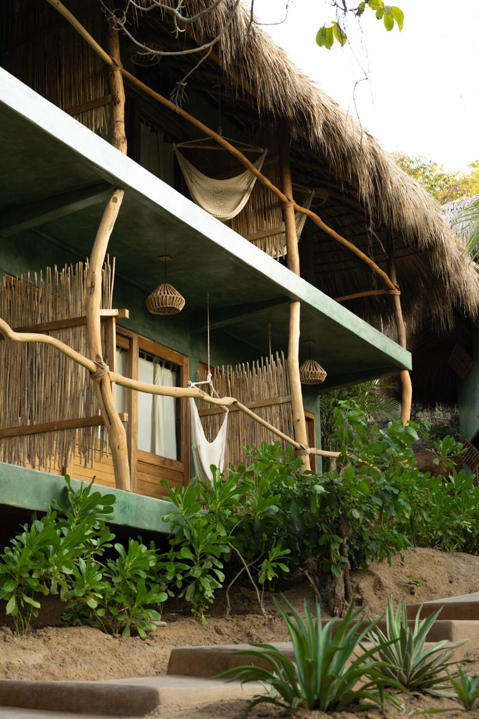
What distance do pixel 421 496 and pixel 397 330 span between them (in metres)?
3.39

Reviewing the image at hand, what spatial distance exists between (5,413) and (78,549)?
4.70ft

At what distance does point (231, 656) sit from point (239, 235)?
4.11m

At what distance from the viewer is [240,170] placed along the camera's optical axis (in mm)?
8031

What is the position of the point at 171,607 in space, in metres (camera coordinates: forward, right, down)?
(5.62, -0.47, 1.71)

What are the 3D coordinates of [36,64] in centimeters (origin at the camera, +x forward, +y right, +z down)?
(648, -162, -235)

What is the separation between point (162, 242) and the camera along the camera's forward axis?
21.6 ft

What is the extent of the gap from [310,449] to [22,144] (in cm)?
366

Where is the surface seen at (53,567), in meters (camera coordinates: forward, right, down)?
(4.27, -0.98, 1.09)

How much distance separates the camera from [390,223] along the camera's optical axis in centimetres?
895

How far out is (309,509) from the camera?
5.45 m

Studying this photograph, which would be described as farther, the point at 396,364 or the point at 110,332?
the point at 396,364

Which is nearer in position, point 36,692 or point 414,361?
point 36,692

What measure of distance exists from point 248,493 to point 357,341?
359 cm

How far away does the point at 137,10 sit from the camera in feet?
21.4

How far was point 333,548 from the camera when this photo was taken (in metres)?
5.38

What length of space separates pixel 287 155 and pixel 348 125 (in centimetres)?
65

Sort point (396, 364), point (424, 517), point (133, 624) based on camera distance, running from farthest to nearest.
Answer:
point (396, 364) > point (424, 517) > point (133, 624)

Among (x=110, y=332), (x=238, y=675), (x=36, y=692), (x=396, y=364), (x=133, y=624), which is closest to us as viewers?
(x=238, y=675)

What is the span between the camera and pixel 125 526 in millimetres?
5328

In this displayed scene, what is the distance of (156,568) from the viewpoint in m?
5.05

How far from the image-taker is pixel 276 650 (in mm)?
2617
